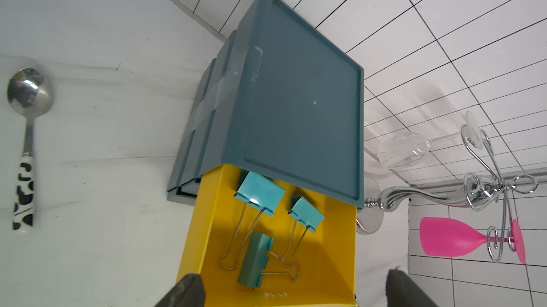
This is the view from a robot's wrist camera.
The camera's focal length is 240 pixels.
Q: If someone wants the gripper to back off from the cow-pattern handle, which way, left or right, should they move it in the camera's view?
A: right
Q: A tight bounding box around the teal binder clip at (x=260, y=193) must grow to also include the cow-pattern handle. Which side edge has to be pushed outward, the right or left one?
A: left
